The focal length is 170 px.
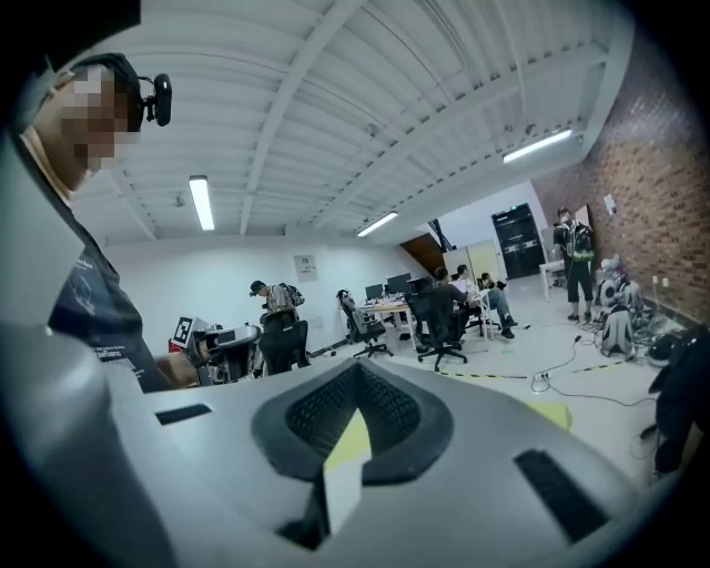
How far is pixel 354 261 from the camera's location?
4.526 meters

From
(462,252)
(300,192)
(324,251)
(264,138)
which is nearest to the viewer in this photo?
(264,138)

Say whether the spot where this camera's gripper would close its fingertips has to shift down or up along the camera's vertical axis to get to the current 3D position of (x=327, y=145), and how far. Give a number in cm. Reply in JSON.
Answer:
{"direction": "up", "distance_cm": 169.7}

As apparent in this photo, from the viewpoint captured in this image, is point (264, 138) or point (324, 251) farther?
point (324, 251)

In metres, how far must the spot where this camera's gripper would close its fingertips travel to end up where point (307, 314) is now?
3.531

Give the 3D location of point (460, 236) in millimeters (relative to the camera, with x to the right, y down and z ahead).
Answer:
(4609, -1940, 6685)

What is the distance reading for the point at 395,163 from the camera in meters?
2.005

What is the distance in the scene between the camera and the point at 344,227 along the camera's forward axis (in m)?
4.511

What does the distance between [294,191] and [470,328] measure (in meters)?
3.846

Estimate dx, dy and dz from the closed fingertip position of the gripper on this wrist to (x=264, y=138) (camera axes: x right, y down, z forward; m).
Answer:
(-0.876, -1.411, 1.090)

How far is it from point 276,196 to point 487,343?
3.879m

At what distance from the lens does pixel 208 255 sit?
2526mm

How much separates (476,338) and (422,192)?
9.932 ft

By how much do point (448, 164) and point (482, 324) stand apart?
282.1 cm

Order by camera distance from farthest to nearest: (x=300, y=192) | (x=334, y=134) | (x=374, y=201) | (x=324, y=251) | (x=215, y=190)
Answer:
(x=324, y=251) > (x=374, y=201) > (x=300, y=192) > (x=215, y=190) > (x=334, y=134)

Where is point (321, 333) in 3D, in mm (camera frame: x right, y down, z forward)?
(-780, 1146, 3504)

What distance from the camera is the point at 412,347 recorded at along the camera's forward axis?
106.31 inches

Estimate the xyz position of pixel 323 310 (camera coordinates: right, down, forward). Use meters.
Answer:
(-0.749, 0.657, 3.646)

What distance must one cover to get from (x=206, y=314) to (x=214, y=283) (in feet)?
1.884

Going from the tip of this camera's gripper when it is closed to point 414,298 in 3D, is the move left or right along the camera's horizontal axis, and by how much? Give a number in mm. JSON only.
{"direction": "right", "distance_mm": 681}

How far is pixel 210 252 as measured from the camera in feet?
8.401

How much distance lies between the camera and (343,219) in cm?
396.4

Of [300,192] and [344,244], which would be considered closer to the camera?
[300,192]

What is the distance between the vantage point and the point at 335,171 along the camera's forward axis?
2.233 m

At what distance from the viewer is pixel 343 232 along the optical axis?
451.8 cm

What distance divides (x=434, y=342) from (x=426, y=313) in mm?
349

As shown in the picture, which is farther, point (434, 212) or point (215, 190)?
point (434, 212)
